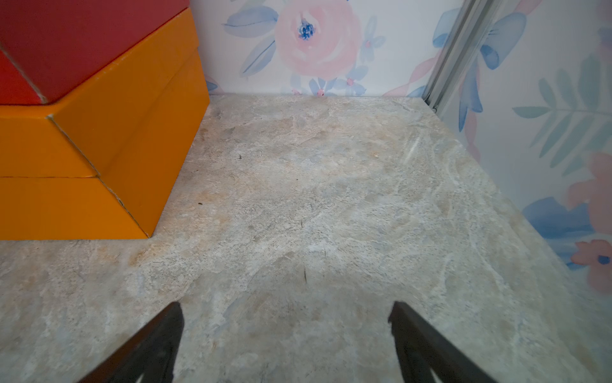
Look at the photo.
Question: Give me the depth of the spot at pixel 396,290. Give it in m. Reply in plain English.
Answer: In camera coordinates, the spot at pixel 396,290 has a depth of 0.174 metres.

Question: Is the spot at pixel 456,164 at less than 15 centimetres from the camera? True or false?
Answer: false

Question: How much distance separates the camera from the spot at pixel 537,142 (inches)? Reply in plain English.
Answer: The spot at pixel 537,142 sits 10.1 inches from the camera.

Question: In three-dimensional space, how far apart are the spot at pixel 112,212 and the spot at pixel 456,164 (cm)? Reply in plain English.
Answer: The Euclidean distance from the spot at pixel 112,212 to the spot at pixel 456,164 measures 37.4 centimetres.

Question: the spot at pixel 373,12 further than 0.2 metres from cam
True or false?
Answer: true

